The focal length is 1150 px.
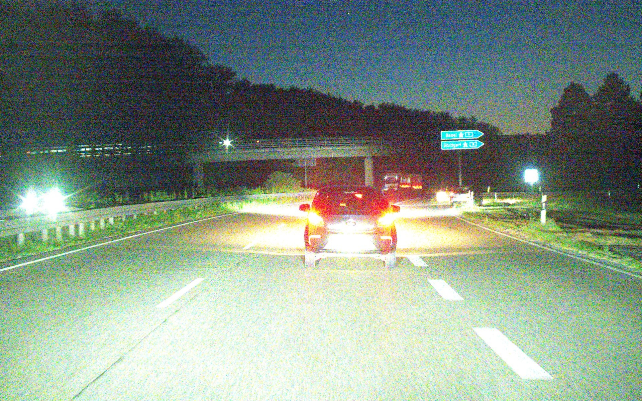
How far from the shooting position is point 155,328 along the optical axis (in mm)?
11762

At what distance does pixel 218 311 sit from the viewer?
44.2 feet

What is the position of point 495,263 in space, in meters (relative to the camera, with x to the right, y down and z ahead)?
(3.37, 1.28, 21.96)

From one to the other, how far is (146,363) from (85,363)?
512 mm

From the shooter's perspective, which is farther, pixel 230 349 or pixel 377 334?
pixel 377 334

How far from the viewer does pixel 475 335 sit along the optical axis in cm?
1170

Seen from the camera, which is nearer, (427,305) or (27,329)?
(27,329)

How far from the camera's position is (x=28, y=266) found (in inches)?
787

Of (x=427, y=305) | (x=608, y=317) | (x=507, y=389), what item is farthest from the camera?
(x=427, y=305)

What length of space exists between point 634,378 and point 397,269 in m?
10.2

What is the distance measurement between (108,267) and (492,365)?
11.2 m

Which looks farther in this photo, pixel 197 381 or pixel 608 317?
pixel 608 317

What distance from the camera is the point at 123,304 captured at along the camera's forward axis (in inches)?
557

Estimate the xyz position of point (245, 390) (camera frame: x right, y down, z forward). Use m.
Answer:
(-0.54, 1.43, 8.49)

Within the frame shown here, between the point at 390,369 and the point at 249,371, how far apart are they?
45.5 inches

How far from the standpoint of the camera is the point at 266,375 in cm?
909

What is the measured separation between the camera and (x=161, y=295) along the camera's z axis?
1535 cm

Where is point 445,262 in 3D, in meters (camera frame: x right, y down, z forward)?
(2.46, 1.27, 22.21)

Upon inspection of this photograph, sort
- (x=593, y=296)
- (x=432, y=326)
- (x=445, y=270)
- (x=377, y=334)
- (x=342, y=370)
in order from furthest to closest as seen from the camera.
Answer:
1. (x=445, y=270)
2. (x=593, y=296)
3. (x=432, y=326)
4. (x=377, y=334)
5. (x=342, y=370)

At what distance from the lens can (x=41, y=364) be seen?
950 cm

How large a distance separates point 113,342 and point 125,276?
7522mm

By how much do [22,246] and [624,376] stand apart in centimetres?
1770

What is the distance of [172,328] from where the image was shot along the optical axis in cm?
1184
